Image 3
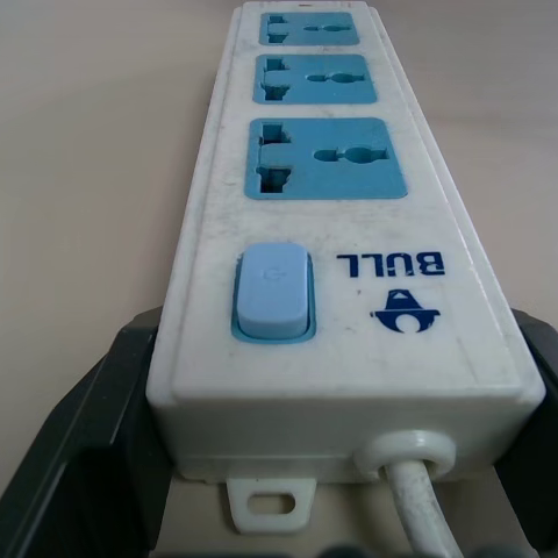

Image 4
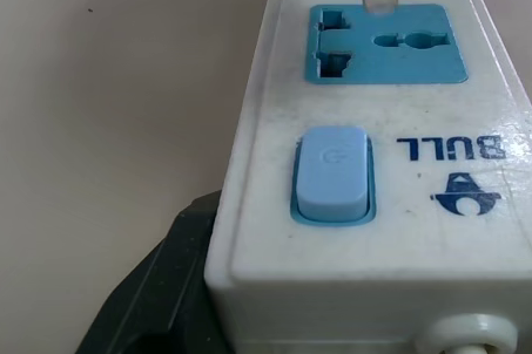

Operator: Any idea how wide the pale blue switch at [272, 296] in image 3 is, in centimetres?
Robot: 1.1 cm.
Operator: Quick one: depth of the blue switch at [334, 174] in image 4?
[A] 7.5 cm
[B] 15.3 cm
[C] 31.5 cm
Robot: [A] 7.5 cm
